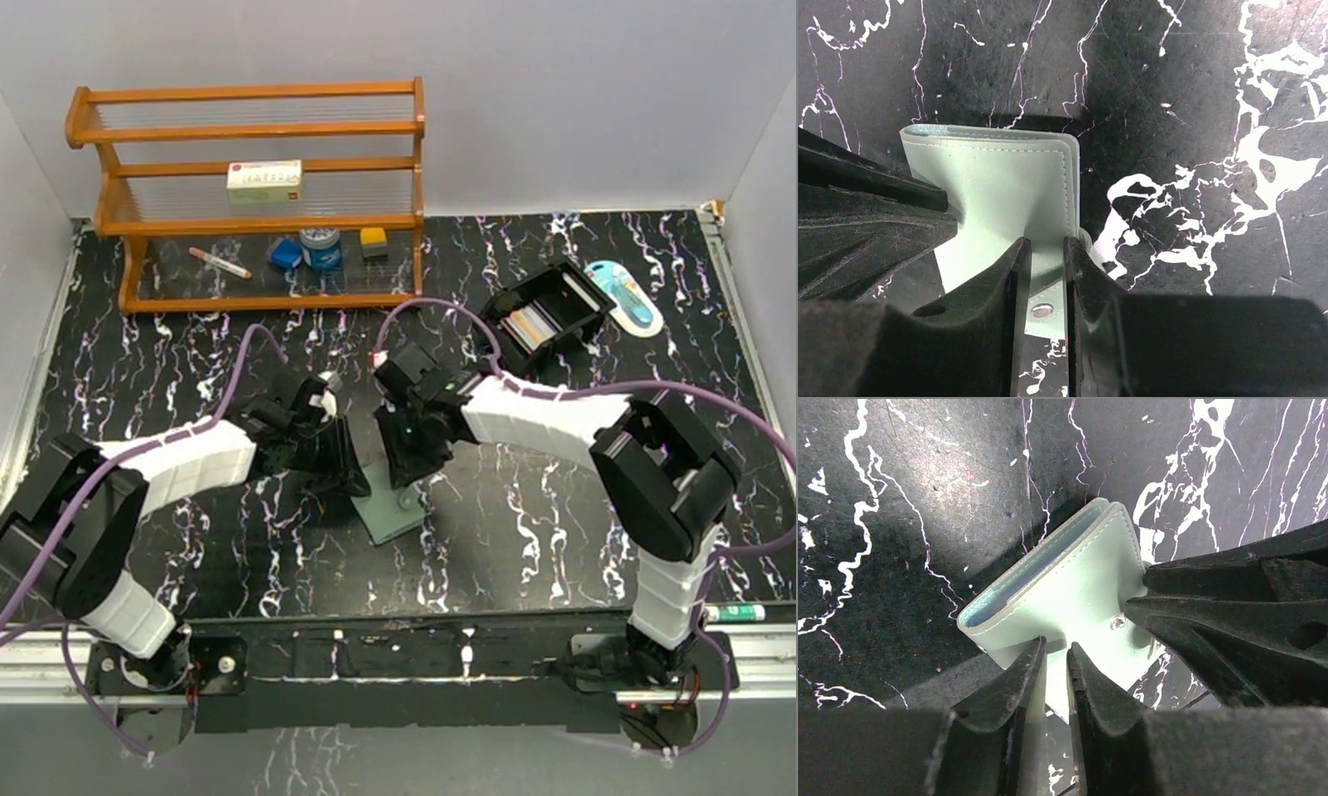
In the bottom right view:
I'd like the distance from the camera to the spot at pixel (1023, 510).
Options: 10 inches | 5 inches
=> 5 inches
Hey, which is nearer the camera, the card holder at (1071, 590) or the spot at pixel (1244, 441)?
Options: the card holder at (1071, 590) | the spot at pixel (1244, 441)
=> the card holder at (1071, 590)
From where this photo was taken, how far away is the spot at pixel (863, 450)?
Options: 2 inches | 4 inches
=> 4 inches
Where along the depth axis is the spot at pixel (866, 432), counting from the camera?
Options: 8 inches | 4 inches | 5 inches
=> 4 inches
Guess how far the spot at pixel (1015, 533) is from the lens.
Options: 5 inches | 3 inches
=> 5 inches
what is distance of the spot at pixel (1063, 502) to the camera
Options: 3 inches | 5 inches
=> 5 inches
Is the spot at pixel (1013, 519) at less than 10 inches from the camera?
Options: No | Yes
=> Yes
